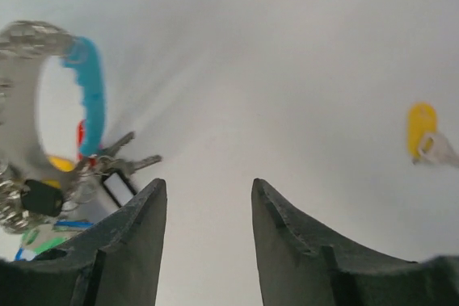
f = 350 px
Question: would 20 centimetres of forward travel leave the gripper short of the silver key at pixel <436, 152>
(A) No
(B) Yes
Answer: A

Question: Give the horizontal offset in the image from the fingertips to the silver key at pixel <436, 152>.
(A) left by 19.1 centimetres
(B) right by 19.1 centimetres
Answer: B

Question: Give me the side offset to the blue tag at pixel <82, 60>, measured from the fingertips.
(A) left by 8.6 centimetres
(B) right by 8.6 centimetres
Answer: A

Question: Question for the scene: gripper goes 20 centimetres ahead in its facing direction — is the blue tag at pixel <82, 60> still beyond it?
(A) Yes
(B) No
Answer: B

